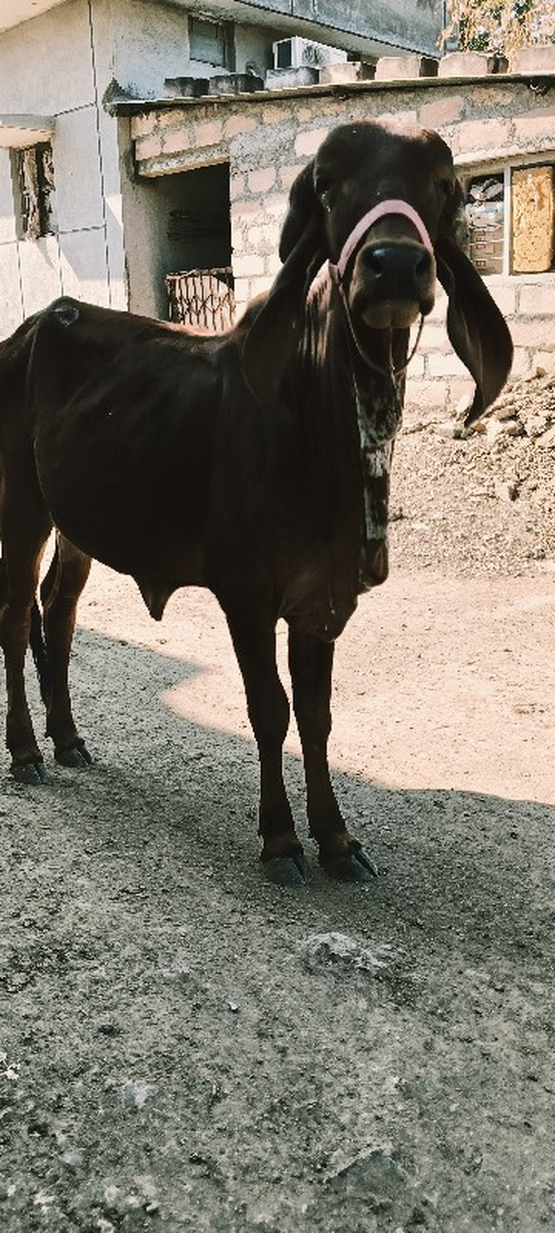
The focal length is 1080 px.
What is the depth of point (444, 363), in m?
9.32
